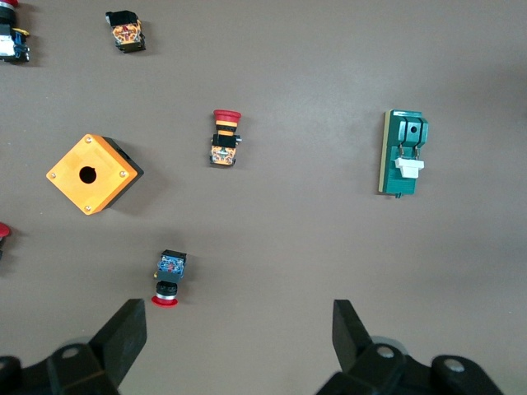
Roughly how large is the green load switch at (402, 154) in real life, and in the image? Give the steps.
True span ≈ 12.3 cm
Endpoints: (399, 197), (407, 111)
Span in the image = √((407 − 399)² + (197 − 111)²) = 86 px
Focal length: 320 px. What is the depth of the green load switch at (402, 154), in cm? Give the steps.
Depth = focal length × true span ÷ span in the image = 320 × 12.3 ÷ 86 = 45.8 cm
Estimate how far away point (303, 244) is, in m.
0.489
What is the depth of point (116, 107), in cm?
44.8
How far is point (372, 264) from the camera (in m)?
0.500
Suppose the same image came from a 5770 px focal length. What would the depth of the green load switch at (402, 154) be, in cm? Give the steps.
Depth = focal length × true span ÷ span in the image = 5770 × 12.3 ÷ 86 = 825.2 cm
